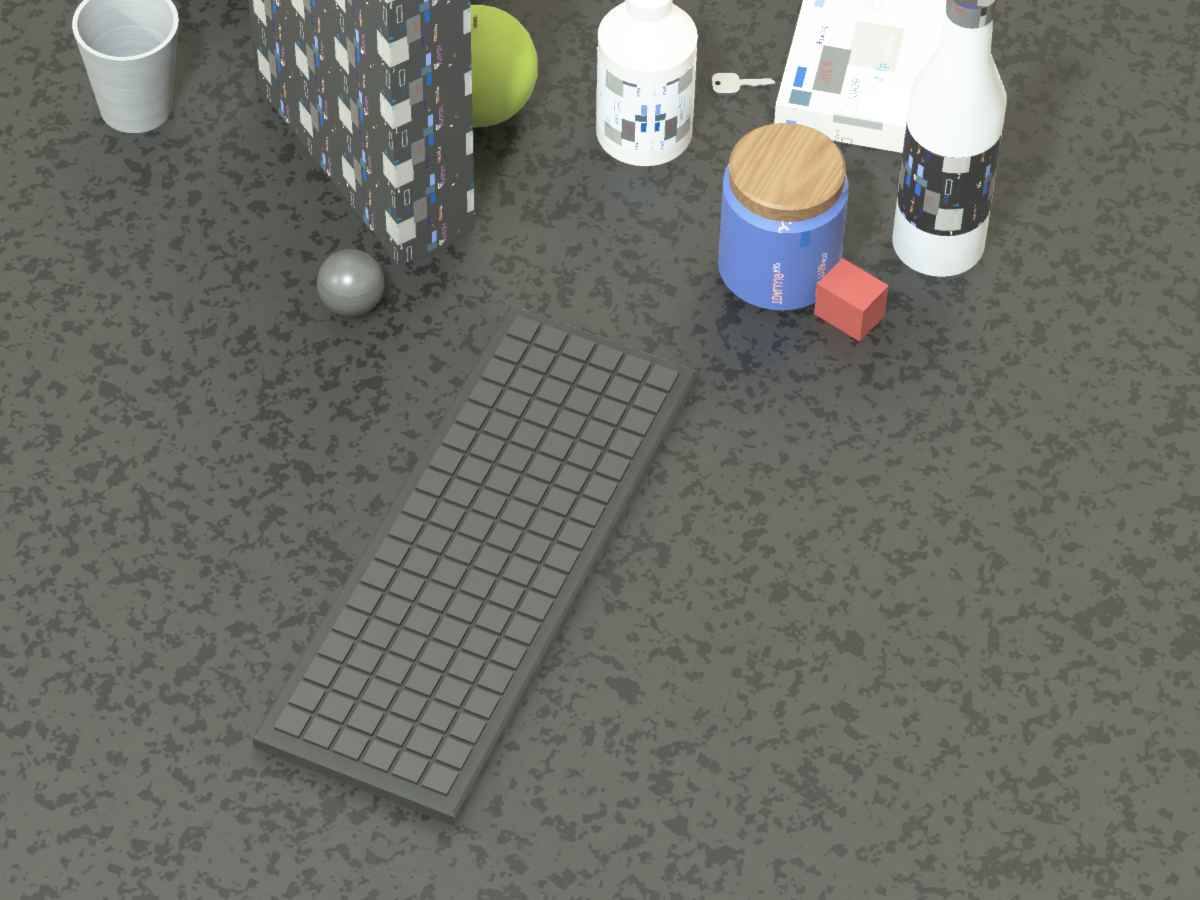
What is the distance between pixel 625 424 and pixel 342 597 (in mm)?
213

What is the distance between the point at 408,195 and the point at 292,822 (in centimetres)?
43.1

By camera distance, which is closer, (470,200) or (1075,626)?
(1075,626)

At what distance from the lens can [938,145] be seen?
2267 millimetres

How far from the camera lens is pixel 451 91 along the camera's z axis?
2.263 meters

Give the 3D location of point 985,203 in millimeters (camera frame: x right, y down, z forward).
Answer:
(244, -156, 2323)

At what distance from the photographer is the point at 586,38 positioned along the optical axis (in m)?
2.486

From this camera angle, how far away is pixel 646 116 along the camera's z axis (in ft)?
7.802

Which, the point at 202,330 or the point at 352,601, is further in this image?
the point at 202,330

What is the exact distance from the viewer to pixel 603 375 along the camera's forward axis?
7.508ft

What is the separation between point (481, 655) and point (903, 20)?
0.578 m

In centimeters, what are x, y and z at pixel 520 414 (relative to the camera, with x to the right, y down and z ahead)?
(-4.9, -2.2, 226.9)

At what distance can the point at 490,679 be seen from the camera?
84.65 inches

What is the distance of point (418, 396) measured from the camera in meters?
2.298

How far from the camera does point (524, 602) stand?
7.164 ft

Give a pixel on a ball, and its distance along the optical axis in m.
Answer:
(350, 282), 2.304 m

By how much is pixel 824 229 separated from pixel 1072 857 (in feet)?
1.424

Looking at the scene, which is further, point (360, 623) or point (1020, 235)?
point (1020, 235)
